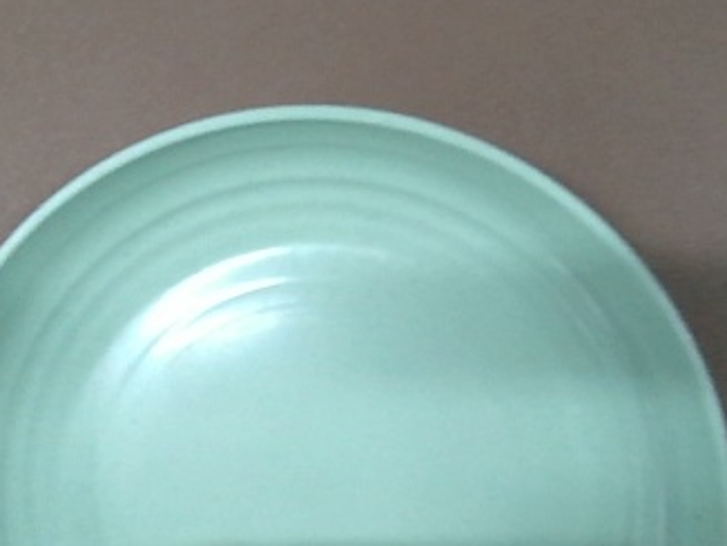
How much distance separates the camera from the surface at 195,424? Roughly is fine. Around 22 cm
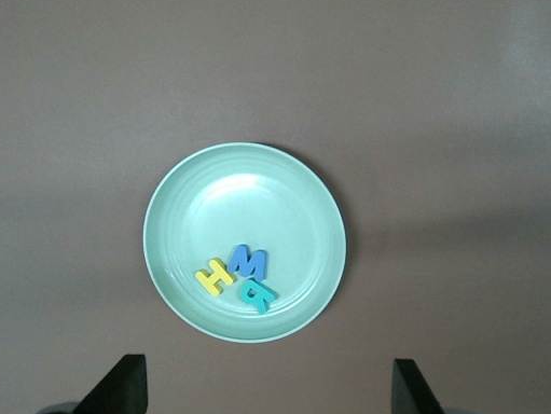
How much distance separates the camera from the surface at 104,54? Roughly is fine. Around 42 cm
